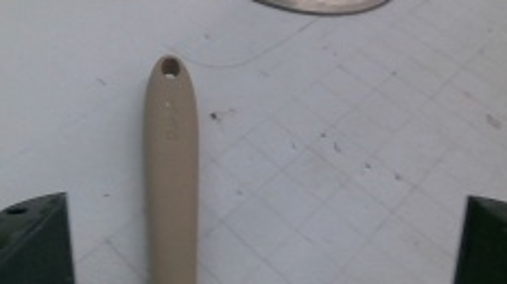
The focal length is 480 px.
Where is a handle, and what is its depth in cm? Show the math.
Location: (175, 206)
Opposite edges: (150, 256), (198, 256)
Size in the image = 198 − 150 = 48 px
Physical size ≈ 1.8 cm
Distance = focal length × physical size / size in the image = 480 × 1.8 / 48 = 18.0 cm
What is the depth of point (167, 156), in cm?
19.6
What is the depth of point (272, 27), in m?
0.267
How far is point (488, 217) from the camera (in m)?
0.087
